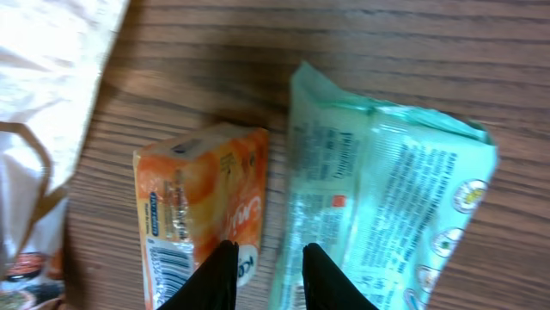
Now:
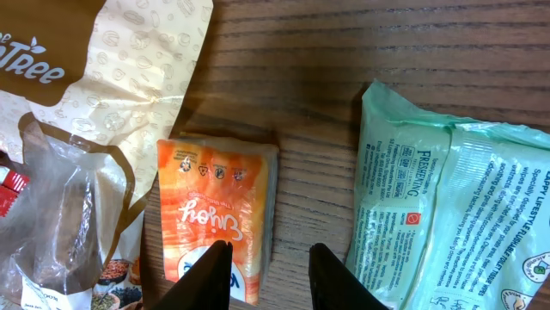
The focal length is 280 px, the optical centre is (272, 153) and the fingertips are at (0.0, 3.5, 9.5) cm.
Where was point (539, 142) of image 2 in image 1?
[446, 126]
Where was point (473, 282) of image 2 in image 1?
[393, 260]
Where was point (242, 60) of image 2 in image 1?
[172, 36]
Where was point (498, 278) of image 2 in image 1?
[414, 255]
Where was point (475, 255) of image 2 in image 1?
[394, 234]
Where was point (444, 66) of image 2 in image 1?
[372, 53]
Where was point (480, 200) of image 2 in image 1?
[397, 181]
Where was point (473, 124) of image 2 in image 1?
[390, 107]
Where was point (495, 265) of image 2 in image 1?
[410, 243]
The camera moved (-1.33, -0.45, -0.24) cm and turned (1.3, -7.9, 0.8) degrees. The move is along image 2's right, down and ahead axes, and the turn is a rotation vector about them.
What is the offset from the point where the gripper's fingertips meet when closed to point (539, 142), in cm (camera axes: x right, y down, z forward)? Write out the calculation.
In image 1: (446, 126)
Lens distortion: small
With the camera's turn undone = (446, 126) rotated by (-1.3, 7.9, -0.8) degrees = (504, 127)
Parallax in x = 504 - 539 = -35 px
Pixels from centre = 504 - 272 = 232 px
Depth = (focal length × move right - pixels from centre × move ahead) / parallax = (280 × (-1.33) - 232 × (-0.24)) / (-35) = (-372.4 - (-55.68)) / (-35) = -316.72 / (-35) = 9.0 cm
Right of the camera = (x - centre x) × depth / focal length = (539 - 272) × 9.0 / 280 = 8.6 cm
Down from the camera = (y - centre y) × depth / focal length = (142 - 153) × 9.0 / 280 = -0.4 cm
From the fingertips = (right, down, depth) - fingertips = (8.6, -0.4, 9.0) - (0.0, 3.5, 9.5) = (8.6, -3.9, -0.5) cm
Is that point where the fingertips would close? no
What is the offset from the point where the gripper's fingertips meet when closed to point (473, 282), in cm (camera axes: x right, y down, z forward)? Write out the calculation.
In image 1: (393, 260)
Lens distortion: small
With the camera's turn undone = (393, 260) rotated by (-1.3, 7.9, -0.8) degrees = (445, 274)
Parallax in x = 445 - 473 = -28 px
Pixels from centre = 445 - 272 = 173 px
Depth = (focal length × move right - pixels from centre × move ahead) / parallax = (280 × (-1.33) - 173 × (-0.24)) / (-28) = (-372.4 - (-41.52)) / (-28) = -330.88 / (-28) = 11.8 cm
Right of the camera = (x - centre x) × depth / focal length = (473 - 272) × 11.8 / 280 = 8.5 cm
Down from the camera = (y - centre y) × depth / focal length = (282 - 153) × 11.8 / 280 = 5.4 cm
From the fingertips = (right, down, depth) - fingertips = (8.5, 5.4, 11.8) - (0.0, 3.5, 9.5) = (8.5, 1.9, 2.3) cm
Is that point where the fingertips would close? no
